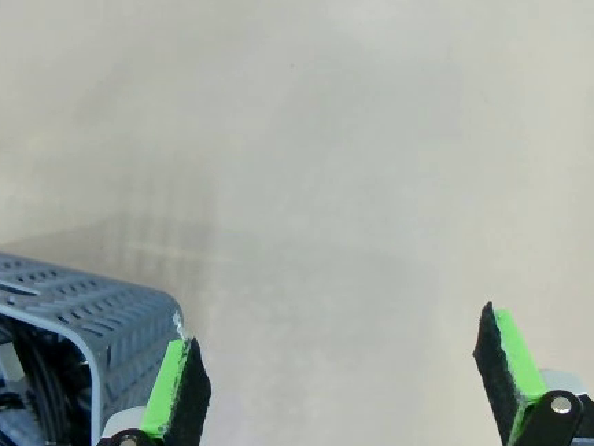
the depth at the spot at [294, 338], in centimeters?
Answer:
The depth is 31.6 cm.
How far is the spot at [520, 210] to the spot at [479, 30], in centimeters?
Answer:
Close to 11.5 cm.
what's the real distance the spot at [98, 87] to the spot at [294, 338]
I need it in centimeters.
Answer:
Around 22.0 cm.
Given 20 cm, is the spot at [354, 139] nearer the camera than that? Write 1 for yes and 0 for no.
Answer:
0
